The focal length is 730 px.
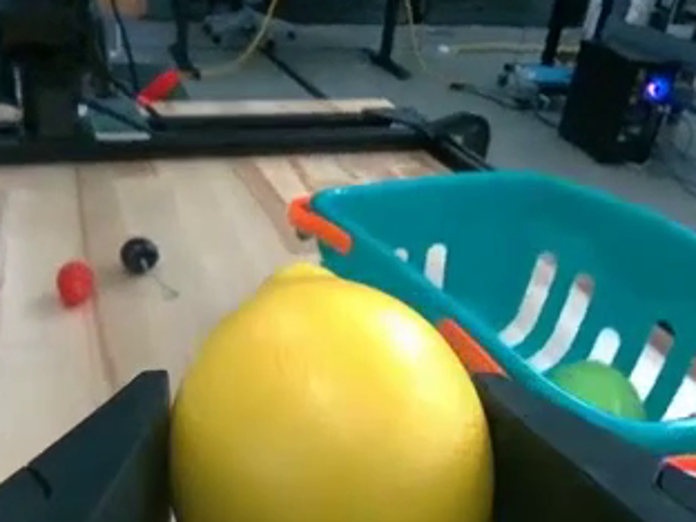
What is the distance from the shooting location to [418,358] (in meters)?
0.092

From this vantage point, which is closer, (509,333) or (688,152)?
(509,333)

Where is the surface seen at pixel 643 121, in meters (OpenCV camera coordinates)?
(1.340, -0.636, 3.495)

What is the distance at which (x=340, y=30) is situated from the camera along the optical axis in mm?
5097

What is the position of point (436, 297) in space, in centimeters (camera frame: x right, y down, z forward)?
(3.2, 1.4, 28.0)

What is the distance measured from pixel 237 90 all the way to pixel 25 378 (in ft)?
12.029

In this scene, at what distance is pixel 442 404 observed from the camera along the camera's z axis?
0.089m

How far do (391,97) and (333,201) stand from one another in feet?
12.623

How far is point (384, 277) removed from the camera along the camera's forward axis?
307mm

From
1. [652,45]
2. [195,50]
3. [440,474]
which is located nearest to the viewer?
[440,474]

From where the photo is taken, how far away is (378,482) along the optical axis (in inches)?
3.24

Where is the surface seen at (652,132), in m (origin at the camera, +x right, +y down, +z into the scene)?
(1.398, -0.592, 3.542)

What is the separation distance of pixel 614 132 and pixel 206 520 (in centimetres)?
367.1

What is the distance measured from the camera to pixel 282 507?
0.082m

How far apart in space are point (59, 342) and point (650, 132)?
356.1cm

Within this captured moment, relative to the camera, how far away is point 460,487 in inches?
3.42

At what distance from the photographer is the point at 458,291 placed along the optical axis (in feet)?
1.503

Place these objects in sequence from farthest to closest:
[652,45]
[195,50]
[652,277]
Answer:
[195,50], [652,45], [652,277]

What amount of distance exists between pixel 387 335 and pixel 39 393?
0.313m

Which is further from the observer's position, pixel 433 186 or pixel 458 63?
pixel 458 63

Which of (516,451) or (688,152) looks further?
(688,152)

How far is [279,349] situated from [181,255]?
0.425 m

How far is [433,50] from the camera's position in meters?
5.143
